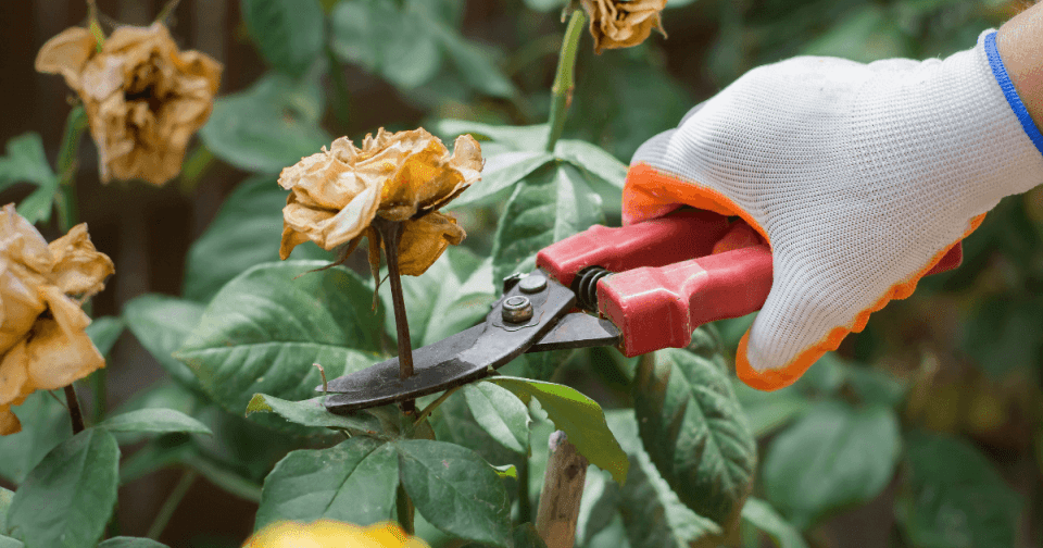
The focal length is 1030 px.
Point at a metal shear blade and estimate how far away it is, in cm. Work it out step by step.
Location: (476, 351)
Edge pixels: (326, 403), (606, 321)
Apparent size = √((606 − 326)² + (403 − 321)²) = 292 px
True size ≈ 8.5 cm
Depth = focal length × true size / apparent size = 1030 × 8.5 / 292 = 30.0 cm
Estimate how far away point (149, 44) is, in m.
0.404
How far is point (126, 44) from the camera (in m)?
0.401
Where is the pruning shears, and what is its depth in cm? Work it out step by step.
Location: (594, 304)
Edge pixels: (321, 387), (959, 248)
Apparent size = √((959 − 321)² + (387 − 248)²) = 653 px
True size ≈ 19.8 cm
Depth = focal length × true size / apparent size = 1030 × 19.8 / 653 = 31.2 cm
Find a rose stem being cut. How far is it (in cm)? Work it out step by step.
Location: (397, 298)
Edge pixels: (386, 220), (412, 413)
Apparent size = √((412 − 386)² + (413 − 220)²) = 195 px
True size ≈ 5.4 cm
Depth = focal length × true size / apparent size = 1030 × 5.4 / 195 = 28.5 cm
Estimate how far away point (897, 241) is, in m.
0.321
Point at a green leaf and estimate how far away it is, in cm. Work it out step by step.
Location: (284, 333)
Edge pixels: (188, 365), (381, 309)
Apparent size = √((381 − 188)² + (365 − 309)²) = 201 px
True size ≈ 6.7 cm
Depth = focal length × true size / apparent size = 1030 × 6.7 / 201 = 34.3 cm
